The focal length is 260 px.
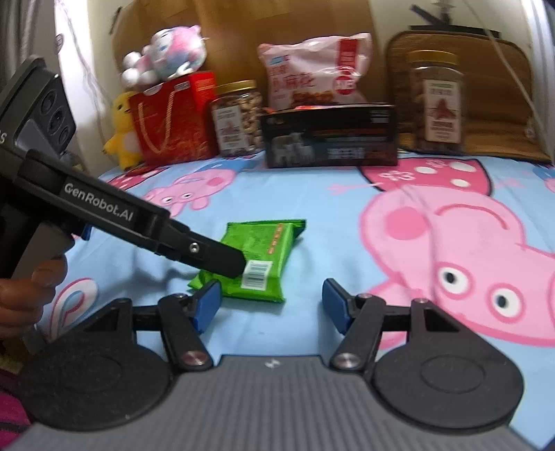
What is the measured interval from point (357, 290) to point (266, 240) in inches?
2.82

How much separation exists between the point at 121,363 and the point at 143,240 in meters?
0.060

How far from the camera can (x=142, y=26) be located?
527 millimetres

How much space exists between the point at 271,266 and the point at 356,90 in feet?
1.377

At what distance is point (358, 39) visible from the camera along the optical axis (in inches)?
16.13

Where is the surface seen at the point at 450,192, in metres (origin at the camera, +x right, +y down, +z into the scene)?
(0.198, -0.034, 0.235)

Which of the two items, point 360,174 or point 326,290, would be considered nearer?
point 326,290

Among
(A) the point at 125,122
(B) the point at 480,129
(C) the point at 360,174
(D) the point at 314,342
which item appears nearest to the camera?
(D) the point at 314,342

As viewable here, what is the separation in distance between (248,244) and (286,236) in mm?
28

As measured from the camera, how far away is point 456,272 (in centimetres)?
14.6

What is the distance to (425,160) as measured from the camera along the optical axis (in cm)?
33.4

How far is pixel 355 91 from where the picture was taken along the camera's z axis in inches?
16.93

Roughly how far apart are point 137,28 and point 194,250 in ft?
2.679

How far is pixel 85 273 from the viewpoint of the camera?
23.2cm

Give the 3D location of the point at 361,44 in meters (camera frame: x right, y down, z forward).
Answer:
(0.183, -0.366, 0.414)

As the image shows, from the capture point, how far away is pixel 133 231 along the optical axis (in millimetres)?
97

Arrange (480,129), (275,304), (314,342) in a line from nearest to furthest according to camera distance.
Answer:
(314,342) → (275,304) → (480,129)

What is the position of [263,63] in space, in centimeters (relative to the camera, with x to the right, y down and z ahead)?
(-1.8, -36.8, 51.3)

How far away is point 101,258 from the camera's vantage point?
25.2cm

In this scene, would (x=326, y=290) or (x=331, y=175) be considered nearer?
(x=326, y=290)

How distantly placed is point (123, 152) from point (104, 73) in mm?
381

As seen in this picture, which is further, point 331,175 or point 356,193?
point 331,175

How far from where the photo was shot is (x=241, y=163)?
0.456 meters
